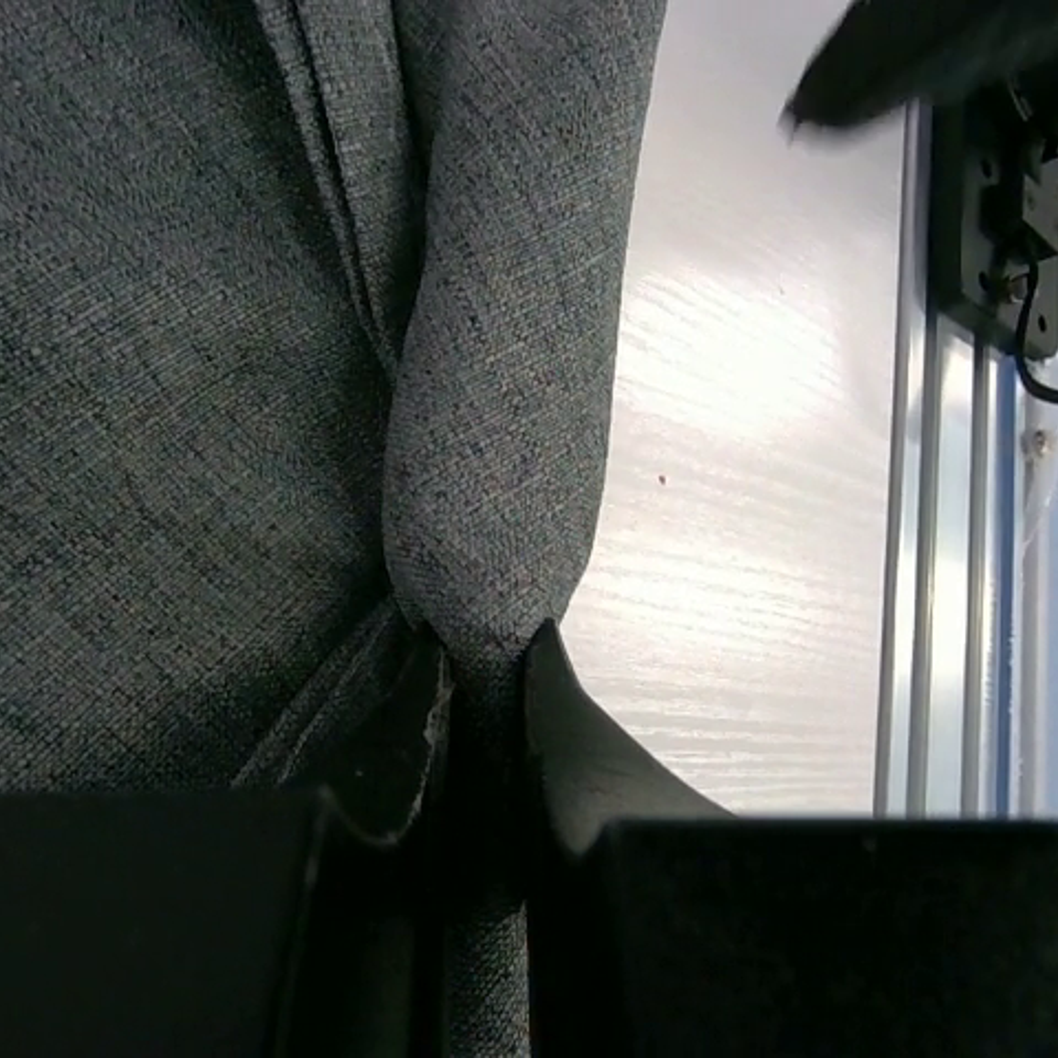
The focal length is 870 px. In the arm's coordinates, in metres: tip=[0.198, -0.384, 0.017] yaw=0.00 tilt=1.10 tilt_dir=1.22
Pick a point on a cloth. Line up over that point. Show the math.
Cloth: at (199, 314)
Spot straight below the gripper: (452, 640)
Gap right in the picture ≈ -0.049 m
Gap up in the picture ≈ 0.051 m
Picture right, in the arm's axes = (cos(yaw), sin(yaw)) = (cos(0.00), sin(0.00)) = (1.000, 0.000)
Picture up, in the arm's axes = (-sin(yaw), cos(yaw)) = (0.000, 1.000)
Move = gap right * picture right + gap up * picture up = -0.049 * (1.000, 0.000) + 0.051 * (0.000, 1.000) = (-0.049, 0.051) m
Goal = tip + move = (0.198, -0.384) + (-0.049, 0.051) = (0.149, -0.333) m
Distance to move = sqrt((-0.049)^2 + 0.051^2) = 0.071 m
Lined up before the move (within 0.02 m)? 0.071 >= 0.02, so no
